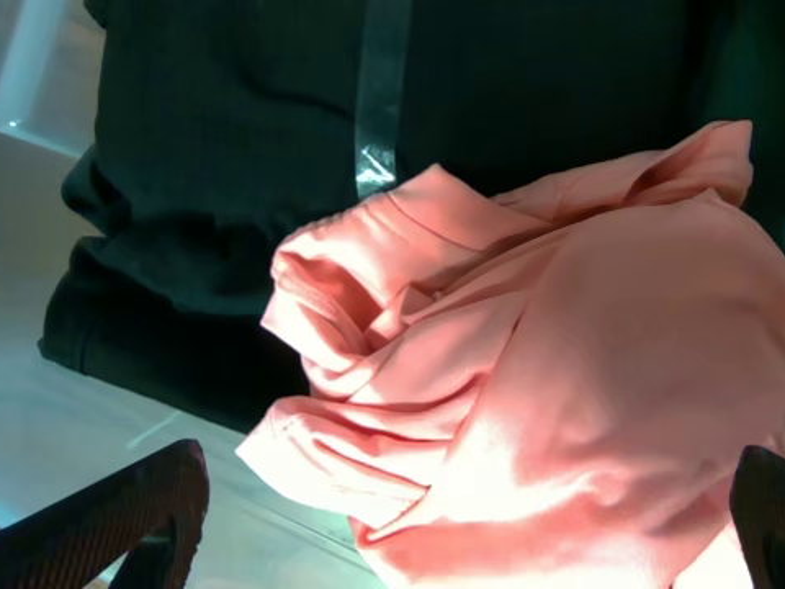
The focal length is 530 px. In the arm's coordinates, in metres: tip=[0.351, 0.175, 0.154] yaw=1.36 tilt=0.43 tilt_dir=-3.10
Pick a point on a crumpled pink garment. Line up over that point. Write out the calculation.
Crumpled pink garment: at (573, 342)
Spot straight below the gripper: (494, 407)
Error right in the image ~ 0.022 m
Error up in the image ~ 0.019 m
Image right, in the arm's axes = (cos(yaw), sin(yaw)) = (cos(1.36), sin(1.36)) = (0.209, 0.978)
Image up, in the arm's axes = (-sin(yaw), cos(yaw)) = (-0.978, 0.209)
Move = error right * image right + error up * image up = 0.022 * (0.209, 0.978) + 0.019 * (-0.978, 0.209) = (-0.014, 0.025) m
Target = tip + move = (0.351, 0.175) + (-0.014, 0.025) = (0.337, 0.200) m
Distance to move = sqrt((-0.014)**2 + 0.025**2) = 0.029 m
Already lined up (within 0.02 m)? 0.029 >= 0.02, so no
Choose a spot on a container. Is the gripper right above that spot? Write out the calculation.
Container: at (25, 98)
Spot straight below the gripper: (494, 407)
Error right in the image ~ -0.259 m
Error up in the image ~ 0.133 m
Image right, in the arm's axes = (cos(yaw), sin(yaw)) = (cos(1.36), sin(1.36)) = (0.209, 0.978)
Image up, in the arm's axes = (-sin(yaw), cos(yaw)) = (-0.978, 0.209)
Move = error right * image right + error up * image up = -0.259 * (0.209, 0.978) + 0.133 * (-0.978, 0.209) = (-0.184, -0.226) m
Target = tip + move = (0.351, 0.175) + (-0.184, -0.226) = (0.167, -0.051) m
Distance to move = sqrt((-0.184)**2 + (-0.226)**2) = 0.291 m
Lined up (within 0.02 m)? 0.291 >= 0.02, so no
